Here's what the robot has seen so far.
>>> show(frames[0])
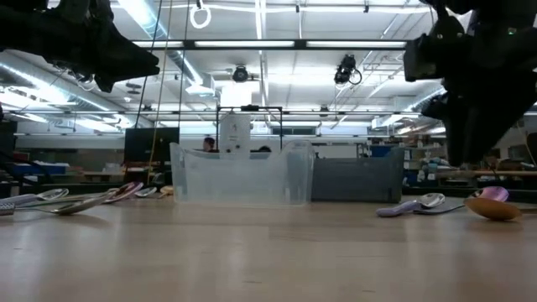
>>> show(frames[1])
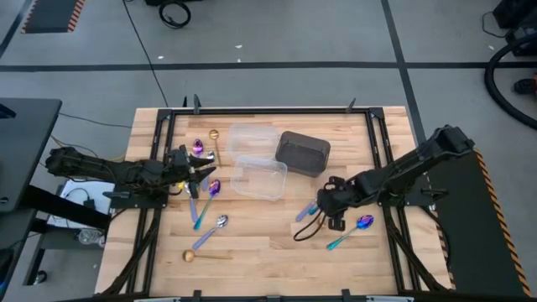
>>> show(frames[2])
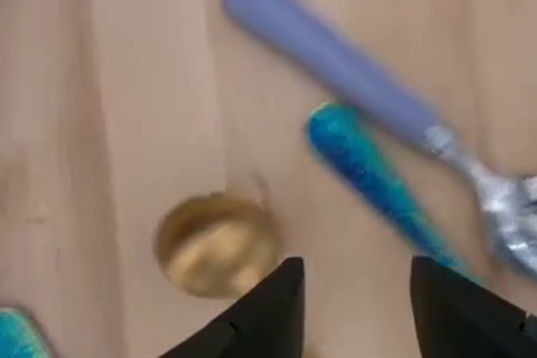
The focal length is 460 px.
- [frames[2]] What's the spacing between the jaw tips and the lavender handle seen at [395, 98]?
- ~68 mm.
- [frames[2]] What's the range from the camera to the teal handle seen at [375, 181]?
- ~153 mm.
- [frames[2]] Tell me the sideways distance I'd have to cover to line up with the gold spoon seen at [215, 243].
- 46 mm to the left.
